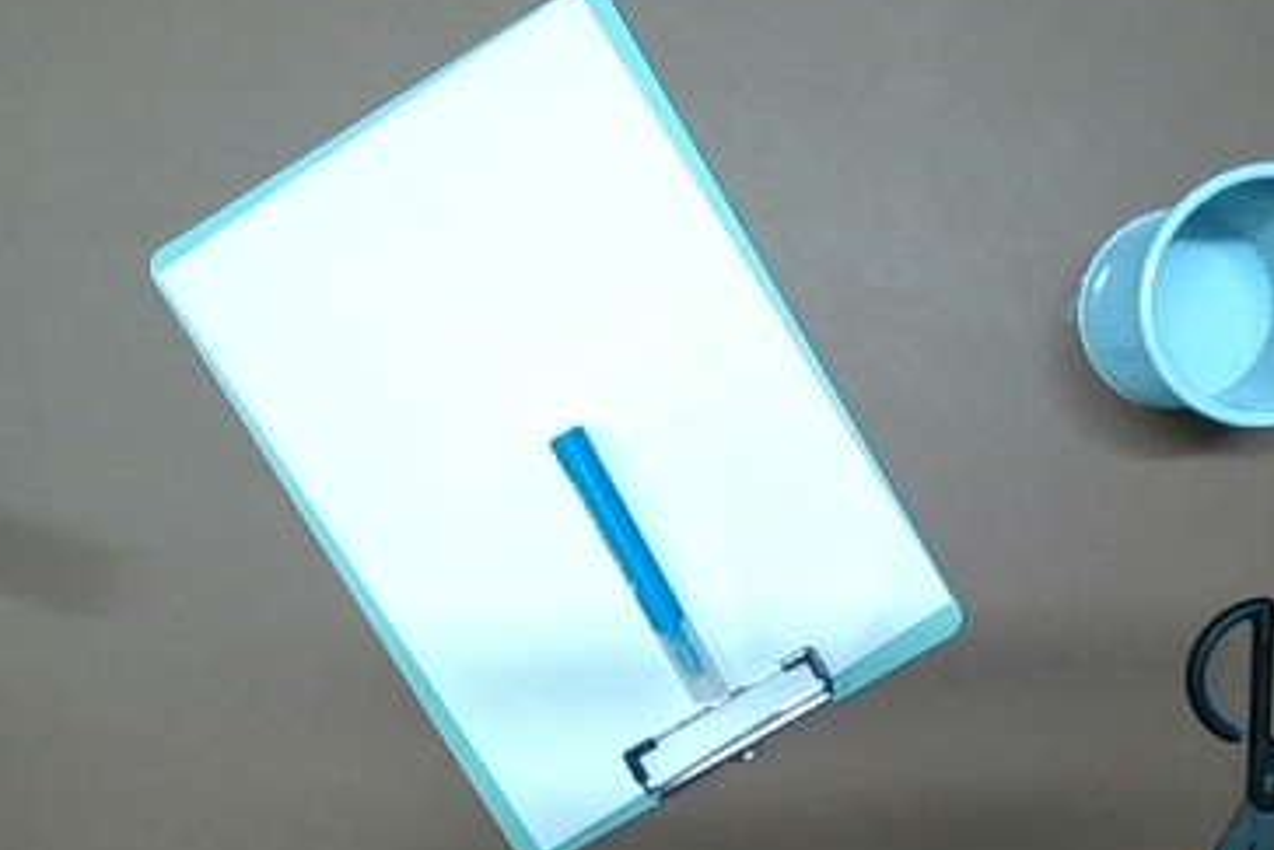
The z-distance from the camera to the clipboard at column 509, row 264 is 562 mm.
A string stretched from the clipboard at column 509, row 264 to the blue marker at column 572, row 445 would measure 80 mm.
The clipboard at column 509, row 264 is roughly 221 mm across.
